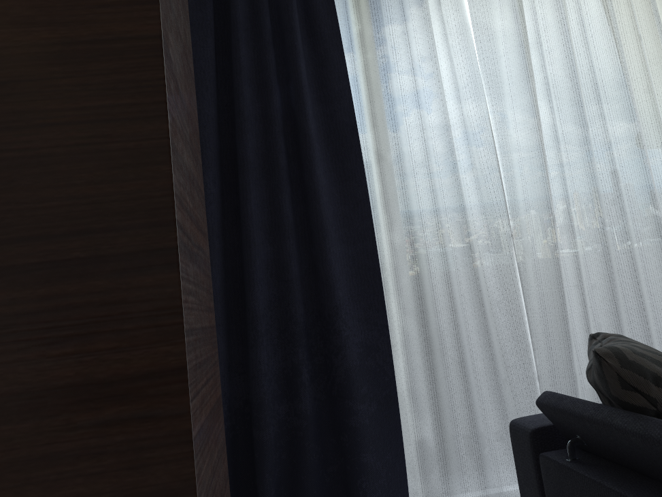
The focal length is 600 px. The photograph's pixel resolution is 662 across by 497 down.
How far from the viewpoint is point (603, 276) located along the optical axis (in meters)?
2.57

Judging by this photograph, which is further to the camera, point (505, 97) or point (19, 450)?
point (505, 97)

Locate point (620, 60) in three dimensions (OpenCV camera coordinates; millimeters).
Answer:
(1324, -857, 2671)

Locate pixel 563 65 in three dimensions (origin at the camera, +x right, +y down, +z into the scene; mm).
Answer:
(1061, -833, 2678)

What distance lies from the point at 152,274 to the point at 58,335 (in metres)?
0.12

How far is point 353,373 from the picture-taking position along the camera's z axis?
2.35 m

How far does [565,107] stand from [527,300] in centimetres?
90

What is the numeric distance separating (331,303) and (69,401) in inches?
66.3

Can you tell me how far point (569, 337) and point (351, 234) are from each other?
98cm

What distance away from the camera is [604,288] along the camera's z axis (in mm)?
2572

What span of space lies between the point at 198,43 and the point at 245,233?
0.82 meters

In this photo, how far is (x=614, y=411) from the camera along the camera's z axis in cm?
144

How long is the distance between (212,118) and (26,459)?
73.1 inches

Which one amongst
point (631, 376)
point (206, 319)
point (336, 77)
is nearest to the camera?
point (206, 319)

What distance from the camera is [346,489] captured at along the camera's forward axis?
235cm

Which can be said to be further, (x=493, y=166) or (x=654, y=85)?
(x=654, y=85)

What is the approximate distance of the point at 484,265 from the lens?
257cm

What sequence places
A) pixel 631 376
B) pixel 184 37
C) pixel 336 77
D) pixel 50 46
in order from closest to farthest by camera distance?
1. pixel 50 46
2. pixel 184 37
3. pixel 631 376
4. pixel 336 77

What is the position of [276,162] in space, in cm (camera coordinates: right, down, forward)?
(-22, -35, 240)

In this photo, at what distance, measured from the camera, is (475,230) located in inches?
102

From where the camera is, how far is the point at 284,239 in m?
2.37

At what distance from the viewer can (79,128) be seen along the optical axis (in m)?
0.74

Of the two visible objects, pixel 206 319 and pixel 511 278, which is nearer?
pixel 206 319
